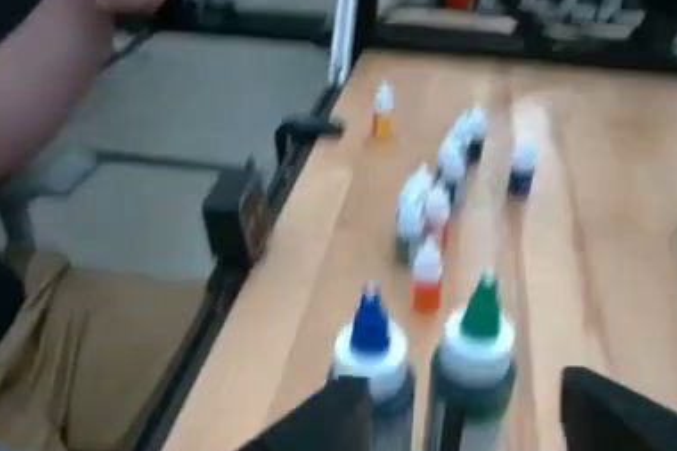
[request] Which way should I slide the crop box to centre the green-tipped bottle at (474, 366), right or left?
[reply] Right
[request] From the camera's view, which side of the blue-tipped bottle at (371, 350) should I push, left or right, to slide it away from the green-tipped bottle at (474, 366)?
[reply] Right
